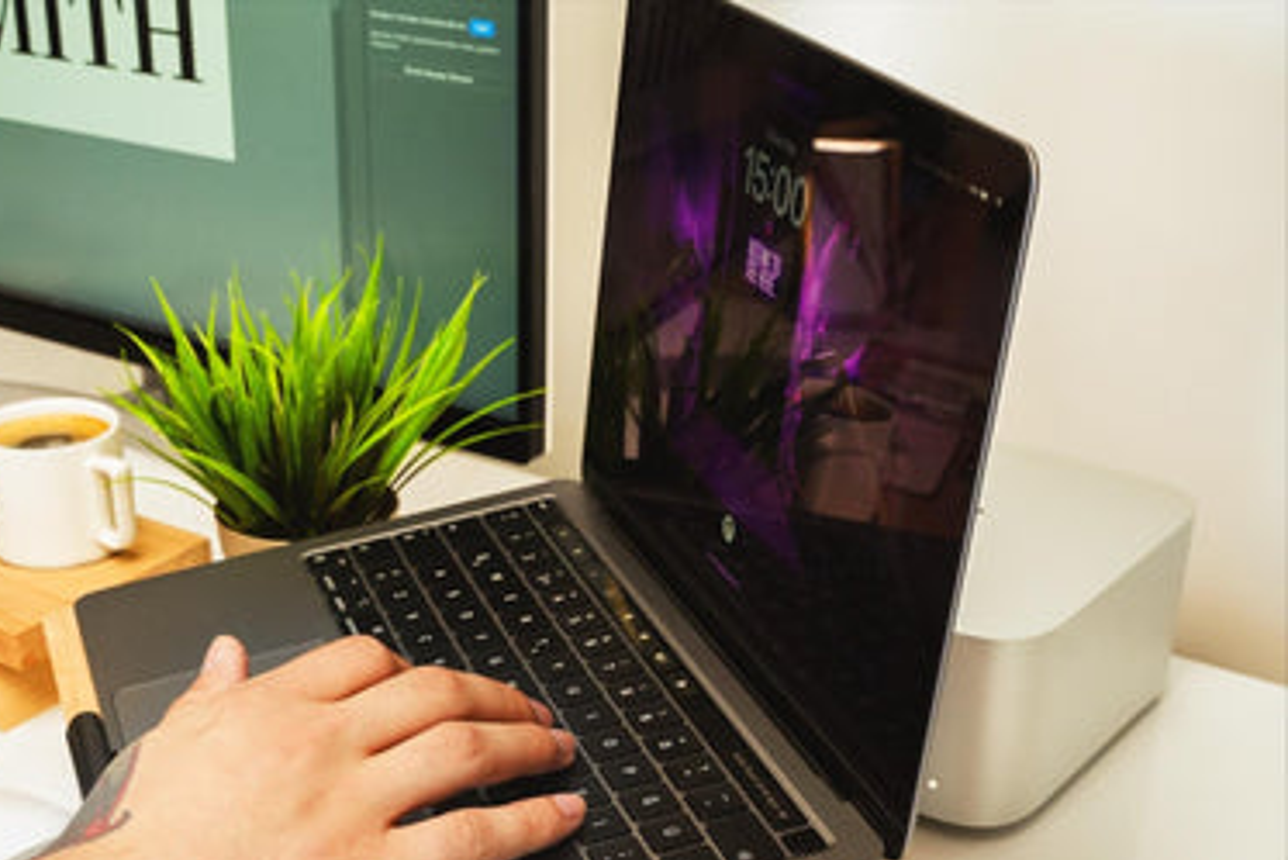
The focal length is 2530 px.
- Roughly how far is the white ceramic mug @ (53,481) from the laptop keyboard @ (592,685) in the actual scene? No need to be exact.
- 29 centimeters.
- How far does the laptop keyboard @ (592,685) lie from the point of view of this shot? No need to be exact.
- 86 centimeters.
